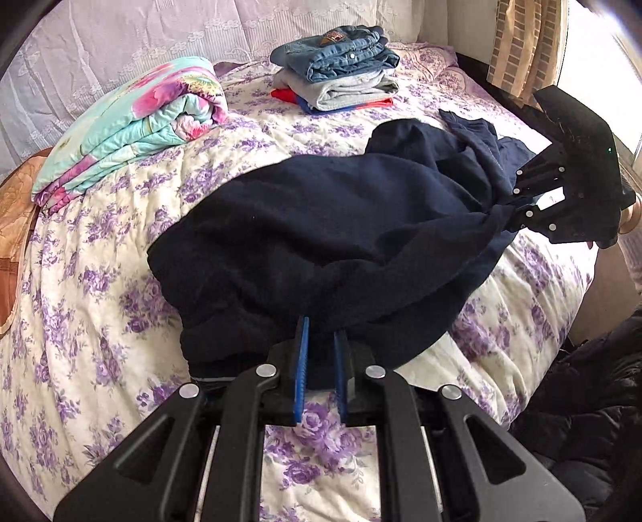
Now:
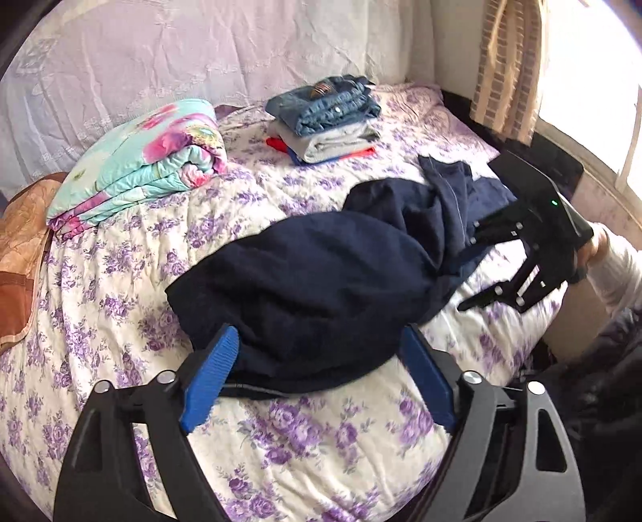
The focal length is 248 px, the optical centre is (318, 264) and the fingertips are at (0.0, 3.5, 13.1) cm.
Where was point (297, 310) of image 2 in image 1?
[317, 258]
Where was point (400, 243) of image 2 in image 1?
[438, 182]
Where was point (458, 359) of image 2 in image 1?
[511, 334]
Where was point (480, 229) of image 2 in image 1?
[522, 177]
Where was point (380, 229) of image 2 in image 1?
[412, 168]
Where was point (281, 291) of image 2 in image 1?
[294, 229]
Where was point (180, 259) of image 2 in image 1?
[170, 216]
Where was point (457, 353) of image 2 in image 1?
[511, 327]
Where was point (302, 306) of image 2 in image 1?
[323, 249]
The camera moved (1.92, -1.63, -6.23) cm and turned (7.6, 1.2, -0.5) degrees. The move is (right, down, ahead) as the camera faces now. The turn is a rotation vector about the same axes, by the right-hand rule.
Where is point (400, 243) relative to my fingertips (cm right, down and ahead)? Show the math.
Match in image 1: (438, 182)
Lens distortion: too large to triangulate
Depth by eye ~ 29.8 cm
Right of the camera ~ 10.3 cm
Down from the camera ~ -2.5 cm
Offset = (right, down, depth) - fingertips = (10.3, -2.5, 29.8) - (0.0, 3.5, 13.1) = (10.3, -6.0, 16.7) cm
Between the fingers? no
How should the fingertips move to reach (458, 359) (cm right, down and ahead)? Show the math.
Match in image 1: (511, 334)
Lens distortion: too large to triangulate
Depth by eye ~ 22.2 cm
Right of the camera ~ 15.0 cm
Down from the camera ~ 10.3 cm
Offset = (right, down, depth) - fingertips = (15.0, 10.3, 22.2) - (0.0, 3.5, 13.1) = (15.0, 6.8, 9.1) cm
Between the fingers? no
